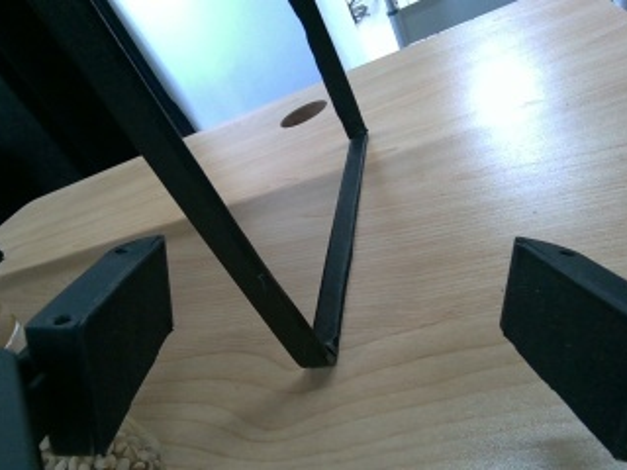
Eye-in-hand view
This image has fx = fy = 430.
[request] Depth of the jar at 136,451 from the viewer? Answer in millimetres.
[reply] Roughly 151 millimetres.
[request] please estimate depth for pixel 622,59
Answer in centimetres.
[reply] Roughly 24.6 centimetres.
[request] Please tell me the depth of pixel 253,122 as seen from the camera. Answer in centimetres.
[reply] Roughly 46.8 centimetres.
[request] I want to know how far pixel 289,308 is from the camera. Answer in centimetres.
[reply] Roughly 14.2 centimetres.
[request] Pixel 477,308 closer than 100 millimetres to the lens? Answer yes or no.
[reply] No.
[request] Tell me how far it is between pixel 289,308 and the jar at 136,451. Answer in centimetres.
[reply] Roughly 7.8 centimetres.
